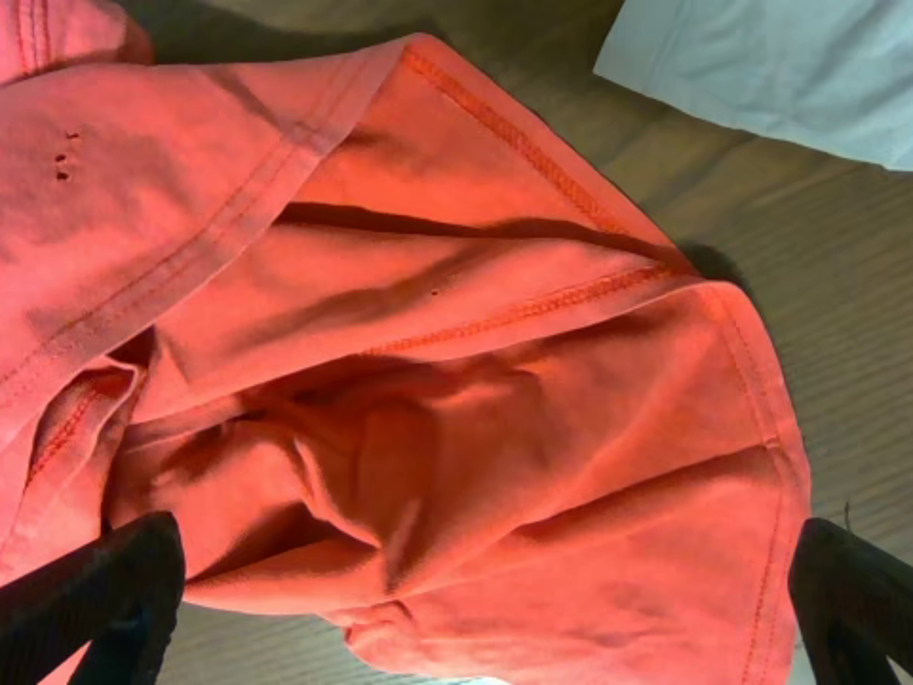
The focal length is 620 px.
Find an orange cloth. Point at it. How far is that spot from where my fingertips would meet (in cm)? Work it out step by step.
Where the fingertips would meet: at (485, 566), depth ≈ 9.5 cm
Orange cloth: at (288, 307), depth ≈ 20.4 cm
Forward = object depth − fingertip depth = 20.4 − 9.5 = 10.9 cm
Right of the fingertips ≈ -6.5 cm
Down from the fingertips ≈ -4.5 cm
Straight-line distance = √(forward² + right² + down²) = √(10.9² + (-6.5)² + (-4.5)²) = 13.5 cm
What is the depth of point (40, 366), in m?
0.171
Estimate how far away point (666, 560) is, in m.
0.234
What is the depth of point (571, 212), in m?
0.220
